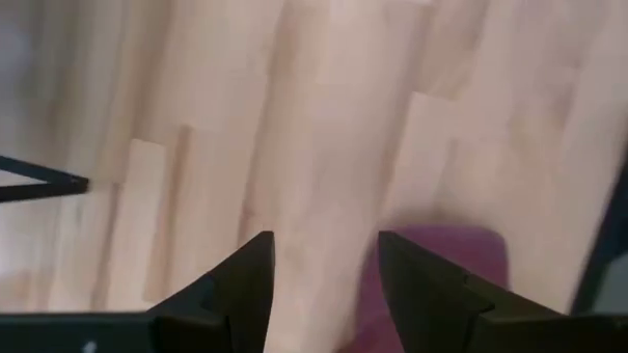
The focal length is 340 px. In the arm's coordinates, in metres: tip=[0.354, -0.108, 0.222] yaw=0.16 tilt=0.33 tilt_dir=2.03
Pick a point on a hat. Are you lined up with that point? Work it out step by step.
Hat: pixel (472, 249)
Where the gripper would land: (332, 201)
Error right in the picture ≈ 0.123 m
Error up in the picture ≈ -0.040 m
Picture right, in the arm's axes = (cos(yaw), sin(yaw)) = (cos(0.16), sin(0.16)) = (0.987, 0.159)
Picture up, in the arm's axes = (-sin(yaw), cos(yaw)) = (-0.159, 0.987)
Move = error right × picture right + error up × picture up = 0.123 × (0.987, 0.159) + (-0.040) × (-0.159, 0.987) = (0.128, -0.020) m
Target = tip + move = (0.354, -0.108) + (0.128, -0.020) = (0.482, -0.128) m
Length of the move = √(0.128² + (-0.020)²) = 0.130 m
Lined up (within 0.02 m)? 0.130 ≥ 0.02, so no
